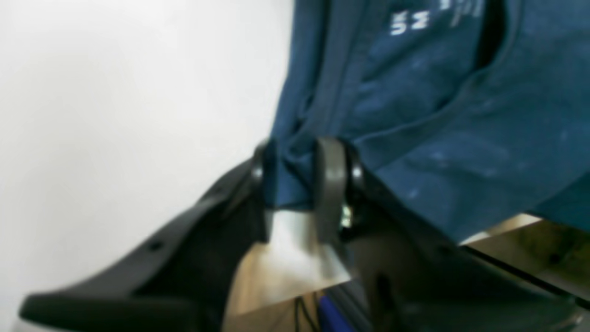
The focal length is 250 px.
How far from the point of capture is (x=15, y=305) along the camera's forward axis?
9.5cm

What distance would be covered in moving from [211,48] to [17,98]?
69 millimetres

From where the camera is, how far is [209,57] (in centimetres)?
10.4

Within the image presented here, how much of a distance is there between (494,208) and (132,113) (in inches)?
7.23

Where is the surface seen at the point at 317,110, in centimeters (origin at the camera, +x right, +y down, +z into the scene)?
(0.8, -2.5, 10.7)

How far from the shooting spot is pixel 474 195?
134 mm

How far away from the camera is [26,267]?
0.094 metres

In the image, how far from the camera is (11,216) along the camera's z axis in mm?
89

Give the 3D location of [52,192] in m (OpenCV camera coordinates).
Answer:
(-0.093, 0.009, 0.093)

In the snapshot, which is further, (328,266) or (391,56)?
(328,266)

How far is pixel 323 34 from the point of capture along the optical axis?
0.112 metres

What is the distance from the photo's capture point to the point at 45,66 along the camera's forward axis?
0.085 m

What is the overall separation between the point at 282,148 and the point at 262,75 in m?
0.034

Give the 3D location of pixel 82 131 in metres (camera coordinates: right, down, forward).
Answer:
(-0.082, -0.014, 0.093)

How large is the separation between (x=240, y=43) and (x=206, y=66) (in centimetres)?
1.8

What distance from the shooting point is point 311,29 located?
111 mm

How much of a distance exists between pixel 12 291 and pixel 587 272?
2.539 m

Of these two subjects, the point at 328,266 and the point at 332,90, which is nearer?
the point at 332,90

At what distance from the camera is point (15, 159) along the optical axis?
87mm

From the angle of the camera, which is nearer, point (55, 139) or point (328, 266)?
point (55, 139)

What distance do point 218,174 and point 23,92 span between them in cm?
7.2
